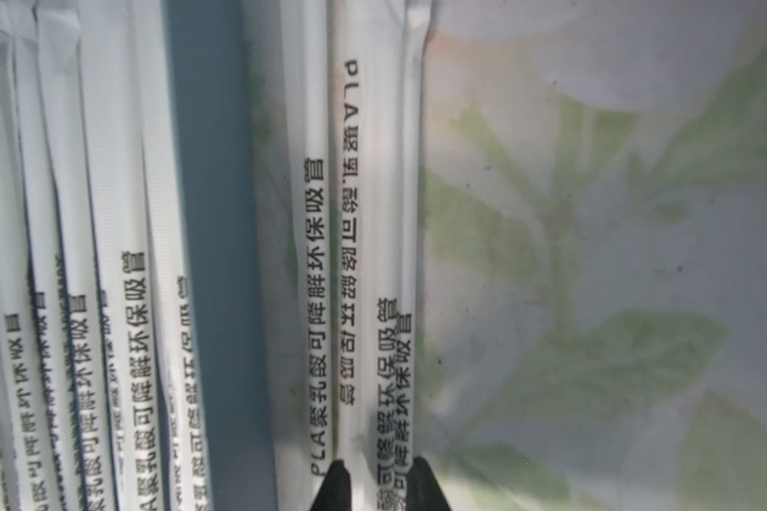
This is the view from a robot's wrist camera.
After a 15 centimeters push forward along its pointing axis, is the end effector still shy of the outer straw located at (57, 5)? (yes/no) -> no
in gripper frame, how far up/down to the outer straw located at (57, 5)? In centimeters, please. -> up: 10.6 centimeters
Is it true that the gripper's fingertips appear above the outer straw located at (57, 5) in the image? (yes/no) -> no
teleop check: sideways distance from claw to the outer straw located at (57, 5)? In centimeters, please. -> left: 9.1 centimeters
